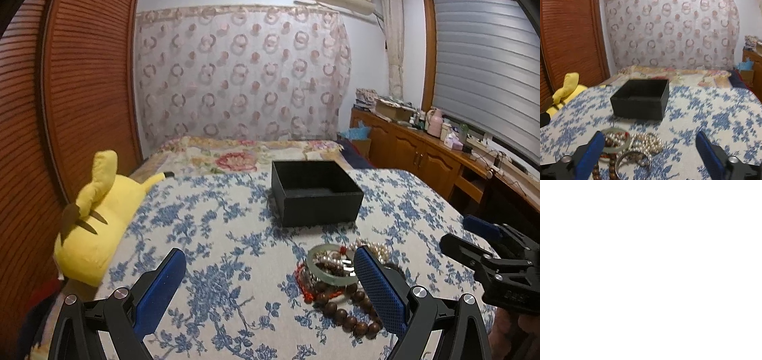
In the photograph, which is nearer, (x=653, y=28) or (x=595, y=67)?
(x=595, y=67)

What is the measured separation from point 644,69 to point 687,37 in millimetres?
1014

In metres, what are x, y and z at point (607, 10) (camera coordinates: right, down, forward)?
(-0.809, -1.503, 2.003)

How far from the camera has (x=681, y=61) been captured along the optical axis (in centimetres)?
215.5

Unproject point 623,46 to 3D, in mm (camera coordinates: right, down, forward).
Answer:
(-491, -817, 2253)

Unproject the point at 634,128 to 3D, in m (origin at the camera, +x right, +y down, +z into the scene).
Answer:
(-0.038, 0.088, 0.284)

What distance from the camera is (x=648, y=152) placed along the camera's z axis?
0.687 feet

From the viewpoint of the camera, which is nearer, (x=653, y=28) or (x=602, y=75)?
(x=602, y=75)

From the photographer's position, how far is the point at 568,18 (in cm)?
84.1

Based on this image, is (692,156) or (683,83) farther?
(683,83)

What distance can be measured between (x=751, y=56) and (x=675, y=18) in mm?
1345

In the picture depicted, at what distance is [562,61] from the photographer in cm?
85.8

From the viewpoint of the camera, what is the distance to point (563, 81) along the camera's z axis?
34.76 inches

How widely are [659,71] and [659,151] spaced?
135.7 cm

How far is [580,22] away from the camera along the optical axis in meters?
1.013

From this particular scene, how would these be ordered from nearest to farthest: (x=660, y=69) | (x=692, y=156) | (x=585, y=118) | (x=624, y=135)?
(x=692, y=156) → (x=624, y=135) → (x=585, y=118) → (x=660, y=69)

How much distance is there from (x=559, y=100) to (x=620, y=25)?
1933 millimetres

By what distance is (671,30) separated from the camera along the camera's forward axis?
1.969m

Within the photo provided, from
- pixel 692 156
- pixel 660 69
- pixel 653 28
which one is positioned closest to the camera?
pixel 692 156

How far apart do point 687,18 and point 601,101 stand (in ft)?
6.561

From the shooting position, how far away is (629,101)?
29.2 cm

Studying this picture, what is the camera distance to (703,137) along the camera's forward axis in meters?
0.092

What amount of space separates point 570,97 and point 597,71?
0.755m
